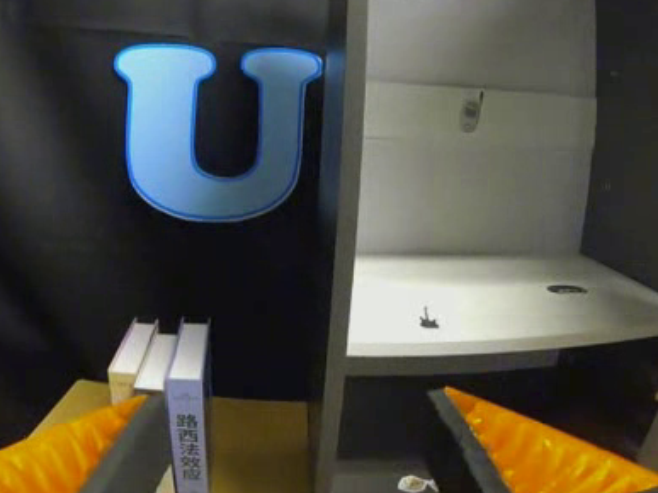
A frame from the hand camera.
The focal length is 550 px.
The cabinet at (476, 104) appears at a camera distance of 65 cm.
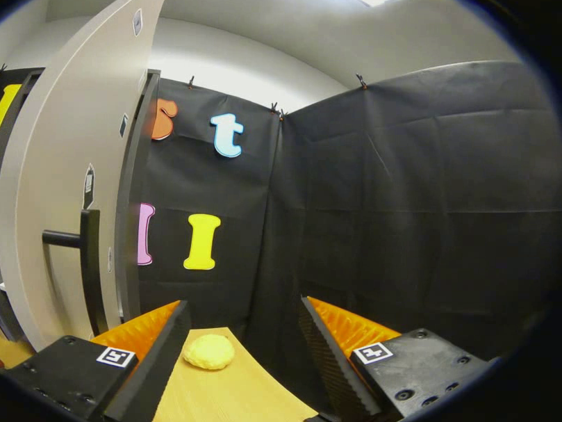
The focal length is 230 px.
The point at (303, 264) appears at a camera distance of 92 cm.
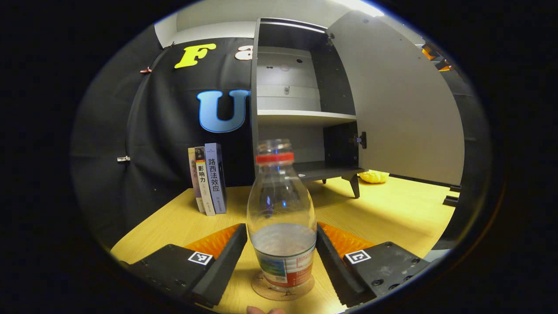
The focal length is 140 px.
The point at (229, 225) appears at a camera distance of 34 cm.
